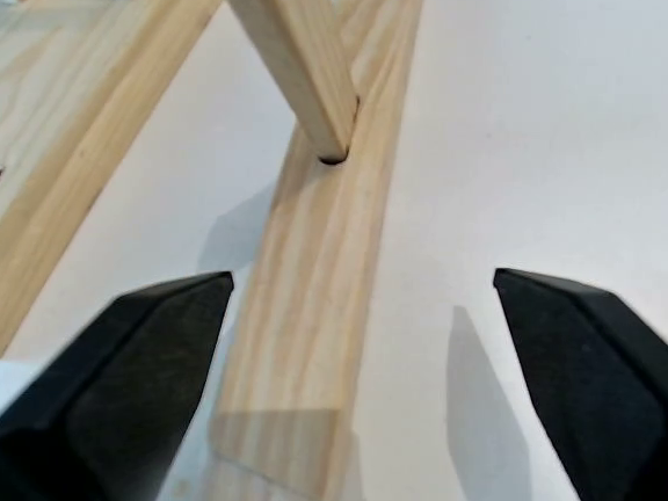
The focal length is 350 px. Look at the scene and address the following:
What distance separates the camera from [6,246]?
0.137m

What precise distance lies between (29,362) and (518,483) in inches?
6.81

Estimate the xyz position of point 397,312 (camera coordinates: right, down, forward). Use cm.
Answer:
(2.1, 2.0, 11.4)

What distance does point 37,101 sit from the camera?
0.167 meters

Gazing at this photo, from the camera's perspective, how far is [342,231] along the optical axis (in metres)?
0.109

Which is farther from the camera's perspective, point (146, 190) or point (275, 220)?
point (146, 190)

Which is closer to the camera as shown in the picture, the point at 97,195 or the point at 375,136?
the point at 375,136

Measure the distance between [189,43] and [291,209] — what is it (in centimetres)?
13.9

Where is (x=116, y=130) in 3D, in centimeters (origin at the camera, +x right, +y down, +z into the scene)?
(-9.8, -5.4, 16.7)

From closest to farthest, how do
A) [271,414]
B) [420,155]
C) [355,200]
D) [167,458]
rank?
[167,458], [271,414], [355,200], [420,155]

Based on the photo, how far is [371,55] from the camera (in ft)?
0.449

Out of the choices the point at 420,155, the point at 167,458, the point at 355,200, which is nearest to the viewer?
the point at 167,458

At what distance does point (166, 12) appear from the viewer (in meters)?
0.182

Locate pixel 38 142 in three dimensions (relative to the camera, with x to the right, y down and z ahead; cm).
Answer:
(-12.3, -4.5, 15.5)

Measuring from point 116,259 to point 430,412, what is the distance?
0.135m

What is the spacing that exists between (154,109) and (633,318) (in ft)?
0.672

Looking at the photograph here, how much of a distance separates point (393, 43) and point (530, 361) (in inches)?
4.87

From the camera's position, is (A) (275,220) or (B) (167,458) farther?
(A) (275,220)

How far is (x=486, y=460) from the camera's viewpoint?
0.297ft

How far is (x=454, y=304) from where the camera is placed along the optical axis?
4.38 inches

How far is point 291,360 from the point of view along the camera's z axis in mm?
95

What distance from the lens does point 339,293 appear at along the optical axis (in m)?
0.101

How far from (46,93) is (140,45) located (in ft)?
0.155
